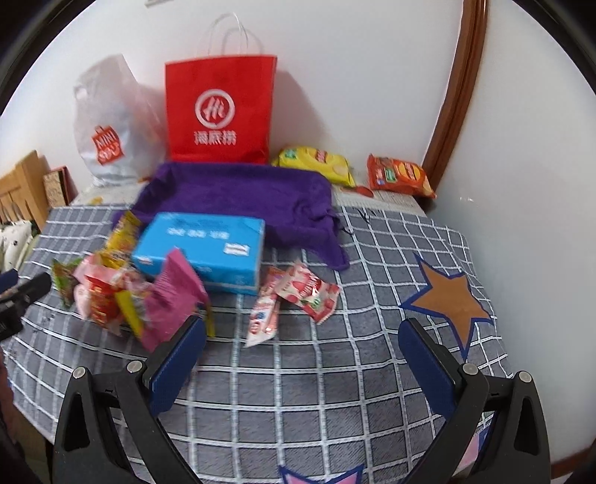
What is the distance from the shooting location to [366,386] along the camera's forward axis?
0.206 m

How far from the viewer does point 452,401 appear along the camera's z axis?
2.06 inches

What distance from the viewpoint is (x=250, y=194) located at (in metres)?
0.427

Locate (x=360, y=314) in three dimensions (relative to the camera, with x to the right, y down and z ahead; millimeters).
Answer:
(71, 76, 274)

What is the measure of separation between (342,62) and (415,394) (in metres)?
0.650

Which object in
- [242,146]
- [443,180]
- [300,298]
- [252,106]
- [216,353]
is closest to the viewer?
[216,353]

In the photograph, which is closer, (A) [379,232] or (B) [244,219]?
(B) [244,219]

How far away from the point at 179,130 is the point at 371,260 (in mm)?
473

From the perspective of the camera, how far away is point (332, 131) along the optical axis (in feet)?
1.773

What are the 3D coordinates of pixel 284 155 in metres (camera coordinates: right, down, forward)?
(-0.043, -0.223, 0.486)

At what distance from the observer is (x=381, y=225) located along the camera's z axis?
1.358 ft

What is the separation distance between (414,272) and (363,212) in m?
0.155

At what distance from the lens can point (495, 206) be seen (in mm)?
376

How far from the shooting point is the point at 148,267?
0.226 m

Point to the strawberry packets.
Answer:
(305,290)

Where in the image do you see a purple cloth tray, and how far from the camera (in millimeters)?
[238,190], 433 millimeters

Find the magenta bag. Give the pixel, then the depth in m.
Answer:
[171,298], 0.182 m

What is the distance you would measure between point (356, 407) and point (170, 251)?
259mm

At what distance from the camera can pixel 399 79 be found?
42.8cm

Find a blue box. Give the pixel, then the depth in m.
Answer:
(203,249), 0.239 m

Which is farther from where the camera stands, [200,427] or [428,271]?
[428,271]
